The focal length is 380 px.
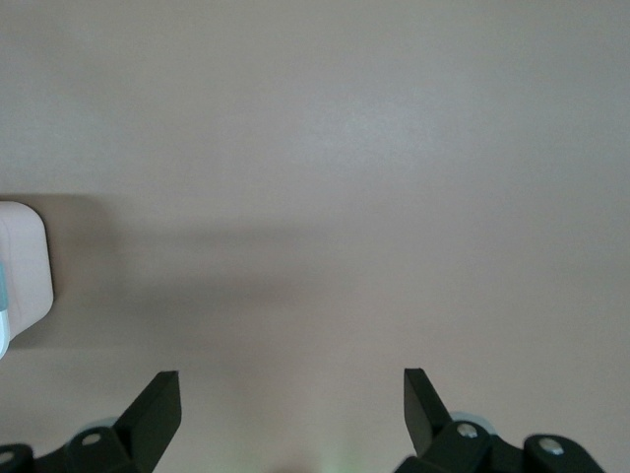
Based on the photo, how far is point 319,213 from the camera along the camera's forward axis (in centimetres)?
60.8

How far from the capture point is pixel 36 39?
0.56m

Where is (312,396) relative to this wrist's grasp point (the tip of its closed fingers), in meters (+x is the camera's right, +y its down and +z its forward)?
(0.002, 0.217, 0.499)

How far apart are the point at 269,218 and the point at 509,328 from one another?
445 millimetres

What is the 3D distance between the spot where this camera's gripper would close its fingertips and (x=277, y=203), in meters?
0.46

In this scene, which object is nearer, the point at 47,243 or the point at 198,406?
the point at 47,243

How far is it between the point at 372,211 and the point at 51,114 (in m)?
0.52

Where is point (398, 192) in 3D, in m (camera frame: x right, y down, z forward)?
(0.128, -0.072, 0.603)

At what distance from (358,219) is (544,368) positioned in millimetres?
420

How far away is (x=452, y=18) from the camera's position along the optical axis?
0.56 meters

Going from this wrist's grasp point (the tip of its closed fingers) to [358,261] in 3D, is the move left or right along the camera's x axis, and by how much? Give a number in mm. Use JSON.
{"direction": "right", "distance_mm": 78}

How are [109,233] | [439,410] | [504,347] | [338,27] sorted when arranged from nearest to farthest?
[439,410], [338,27], [109,233], [504,347]

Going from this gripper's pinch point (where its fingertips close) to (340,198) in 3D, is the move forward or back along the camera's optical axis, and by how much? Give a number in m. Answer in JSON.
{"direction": "forward", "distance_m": 0.440}

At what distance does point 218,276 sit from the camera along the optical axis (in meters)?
0.62

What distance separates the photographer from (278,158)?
1.943ft

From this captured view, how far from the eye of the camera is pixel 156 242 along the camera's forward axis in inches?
24.15

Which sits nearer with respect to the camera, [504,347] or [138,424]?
[138,424]

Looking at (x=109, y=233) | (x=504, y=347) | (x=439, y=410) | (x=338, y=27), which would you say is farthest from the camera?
(x=504, y=347)

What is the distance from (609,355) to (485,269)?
0.904 ft

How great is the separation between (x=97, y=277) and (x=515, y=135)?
706 millimetres

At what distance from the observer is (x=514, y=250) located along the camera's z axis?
62.1 centimetres

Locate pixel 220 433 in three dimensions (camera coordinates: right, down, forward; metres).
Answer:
(-0.171, 0.346, 0.672)

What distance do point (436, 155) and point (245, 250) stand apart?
33.8cm

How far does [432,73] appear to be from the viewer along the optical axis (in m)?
0.57

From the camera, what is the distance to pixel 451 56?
0.57 metres

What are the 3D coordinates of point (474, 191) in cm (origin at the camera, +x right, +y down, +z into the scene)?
(25.0, -7.4, 60.4)

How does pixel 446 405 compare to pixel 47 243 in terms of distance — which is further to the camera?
pixel 446 405
